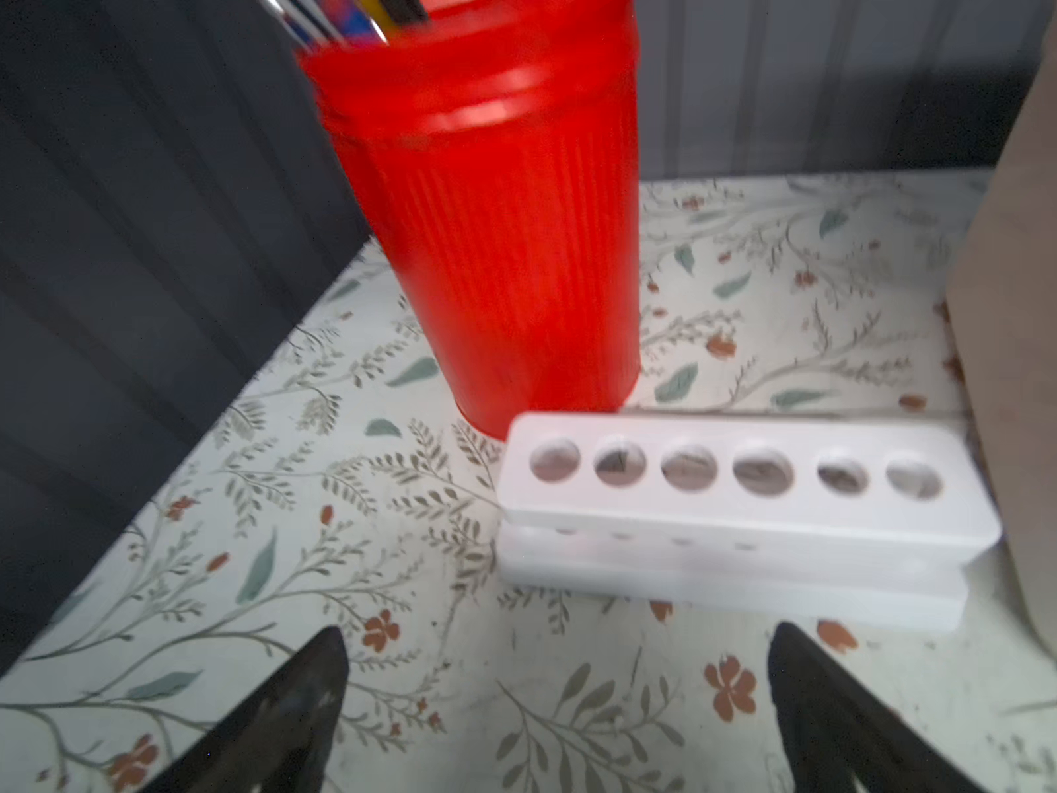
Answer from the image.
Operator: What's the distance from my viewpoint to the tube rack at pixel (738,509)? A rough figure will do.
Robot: Maybe 13cm.
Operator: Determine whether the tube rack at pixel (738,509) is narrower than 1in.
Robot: No.
